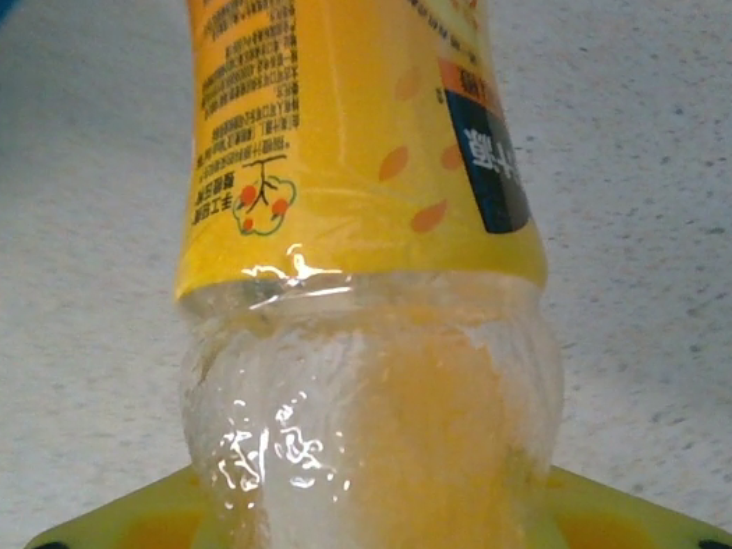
**Question:** Locate a bottle and estimate the distance from the camera (centimeters).
**Answer:** (342,123), 6.9 centimetres

